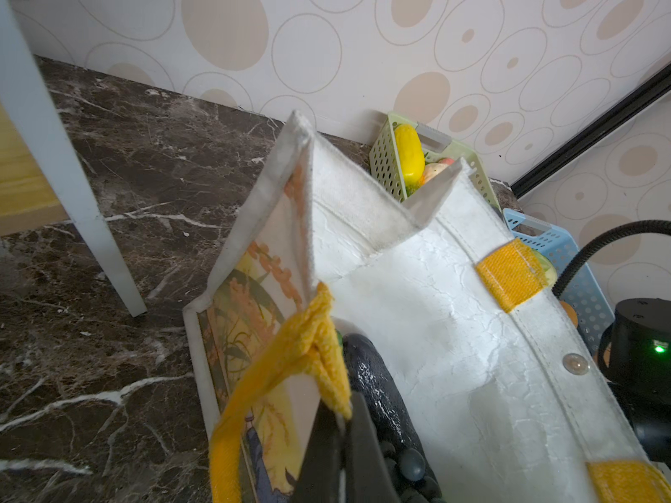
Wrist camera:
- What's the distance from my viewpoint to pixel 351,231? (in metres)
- 0.155 m
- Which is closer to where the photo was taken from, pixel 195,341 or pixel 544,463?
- Pixel 544,463
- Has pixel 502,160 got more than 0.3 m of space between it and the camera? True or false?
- True
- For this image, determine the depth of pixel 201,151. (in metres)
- 0.378 m
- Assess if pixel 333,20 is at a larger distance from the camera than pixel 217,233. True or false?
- True
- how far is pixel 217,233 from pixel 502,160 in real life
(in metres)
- 0.690 m
